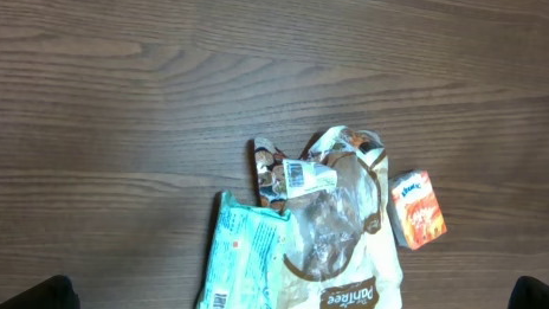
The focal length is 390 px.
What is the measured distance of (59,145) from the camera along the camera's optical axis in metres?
0.342

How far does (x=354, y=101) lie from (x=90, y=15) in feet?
0.902

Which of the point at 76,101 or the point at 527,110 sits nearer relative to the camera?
the point at 76,101

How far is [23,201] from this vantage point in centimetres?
33.2

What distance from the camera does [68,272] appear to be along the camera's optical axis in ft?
1.114

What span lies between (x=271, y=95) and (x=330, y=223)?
14.3 centimetres

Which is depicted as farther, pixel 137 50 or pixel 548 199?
pixel 548 199

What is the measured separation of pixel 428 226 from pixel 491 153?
14.2cm

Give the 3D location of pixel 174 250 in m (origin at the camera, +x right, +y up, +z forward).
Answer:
(-0.096, -0.092, 0.366)

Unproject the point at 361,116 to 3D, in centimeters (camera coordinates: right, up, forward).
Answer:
(9.6, 4.2, 42.7)

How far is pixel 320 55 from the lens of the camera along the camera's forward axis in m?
0.416

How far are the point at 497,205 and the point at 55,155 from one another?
0.497m

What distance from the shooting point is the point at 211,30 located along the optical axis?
38.4 centimetres

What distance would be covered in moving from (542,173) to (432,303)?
229 mm

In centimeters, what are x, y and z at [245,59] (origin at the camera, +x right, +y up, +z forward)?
(-2.9, 9.6, 39.3)

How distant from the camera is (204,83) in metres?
0.380

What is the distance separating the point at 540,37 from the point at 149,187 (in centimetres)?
52.2

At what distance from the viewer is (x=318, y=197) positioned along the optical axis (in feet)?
1.235

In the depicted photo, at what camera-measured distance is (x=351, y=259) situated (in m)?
0.386

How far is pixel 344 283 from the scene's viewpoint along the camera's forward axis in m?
0.381

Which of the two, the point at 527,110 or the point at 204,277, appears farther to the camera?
the point at 527,110
